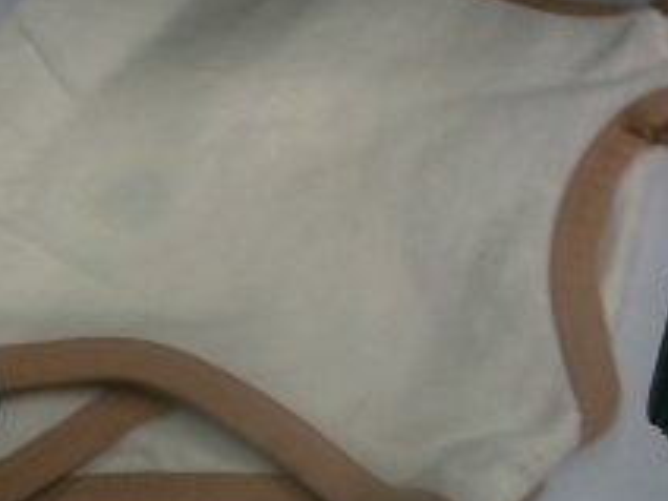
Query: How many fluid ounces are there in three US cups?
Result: 24 US fluid ounces
Query: For this image, determine the depth of point [518, 288]. Reply in plain English.
Result: 19.4 cm from the camera.
Query: Can you tell how far point [439, 51] is from the camera? Reply in plain English.
Result: I'd estimate 25.0 cm.
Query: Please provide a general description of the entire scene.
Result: A cream-coloured piece of fabric with curved brown edging lies on a pale surface and fills most of the view. The image is somewhat blurry, and part of a dark object is visible at the right edge.
Query: Does point [322, 439] sit beyond the 8.1 cm mark from the camera?
Result: yes
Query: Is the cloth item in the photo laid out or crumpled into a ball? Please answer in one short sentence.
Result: The cloth item is laid out mostly flat.
Query: From this vantage point, how far off is the point at [587, 278]? Reply in plain English.
Result: 19.6 cm from the camera.
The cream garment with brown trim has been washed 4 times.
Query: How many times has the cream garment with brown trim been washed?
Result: 4 times
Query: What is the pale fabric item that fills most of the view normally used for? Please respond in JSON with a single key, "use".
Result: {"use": "being worn as clothing"}
